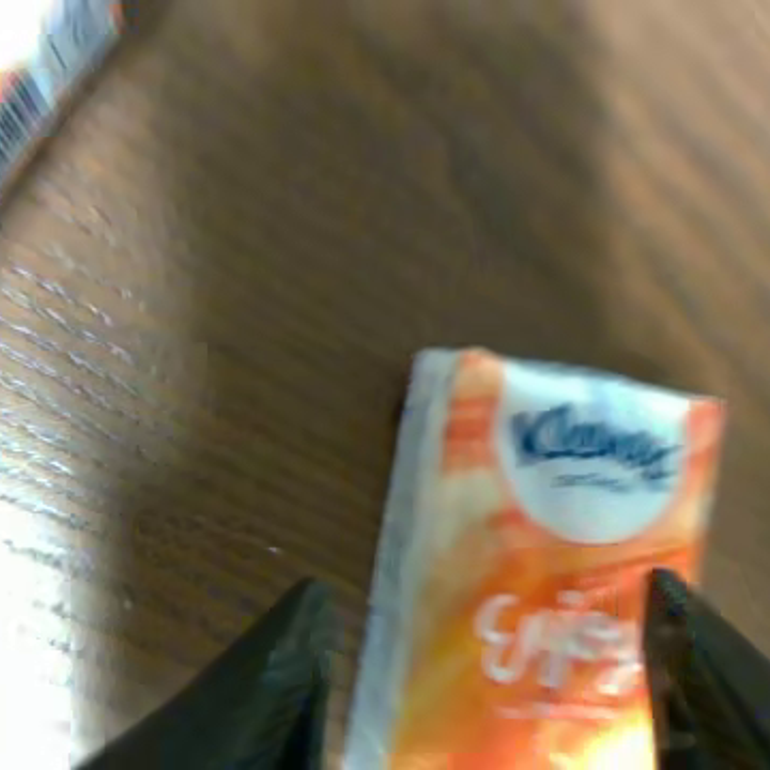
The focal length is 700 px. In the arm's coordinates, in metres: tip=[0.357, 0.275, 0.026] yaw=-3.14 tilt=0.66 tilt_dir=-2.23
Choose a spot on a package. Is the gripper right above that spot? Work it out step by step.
Package: pixel (555, 456)
Where the gripper would land: (465, 631)
Error right in the picture ≈ 0.012 m
Error up in the picture ≈ 0.024 m
Picture right, in the arm's axes = (cos(yaw), sin(yaw)) = (cos(-3.14), sin(-3.14)) = (-1.000, -0.002)
Picture up, in the arm's axes = (-sin(yaw), cos(yaw)) = (0.002, -1.000)
Move = error right × picture right + error up × picture up = 0.012 × (-1.000, -0.002) + 0.024 × (0.002, -1.000) = (-0.012, -0.024) m
Target = tip + move = (0.357, 0.275) + (-0.012, -0.024) = (0.345, 0.251) m
Distance to move = √((-0.012)² + (-0.024)²) = 0.027 m
Lined up (within 0.02 m)? 0.027 ≥ 0.02, so no
